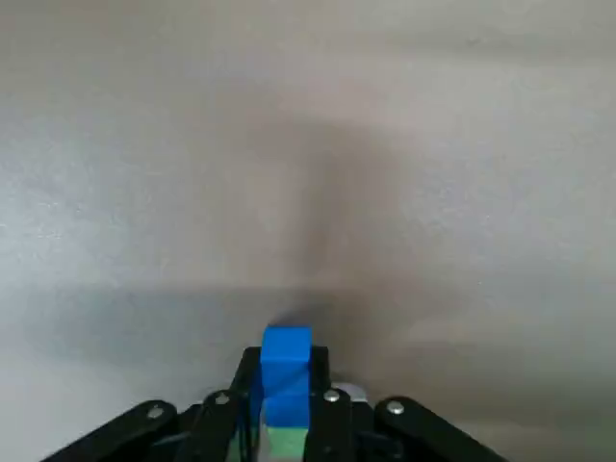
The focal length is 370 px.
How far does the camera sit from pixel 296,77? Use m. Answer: 0.117 meters
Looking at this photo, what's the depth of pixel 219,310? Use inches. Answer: 6.0 inches
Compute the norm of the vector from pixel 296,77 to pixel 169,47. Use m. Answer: 0.040 meters
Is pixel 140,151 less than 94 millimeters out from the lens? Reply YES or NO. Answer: NO
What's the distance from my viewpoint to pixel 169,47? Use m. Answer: 0.115 meters
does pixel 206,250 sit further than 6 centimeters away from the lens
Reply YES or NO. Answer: YES
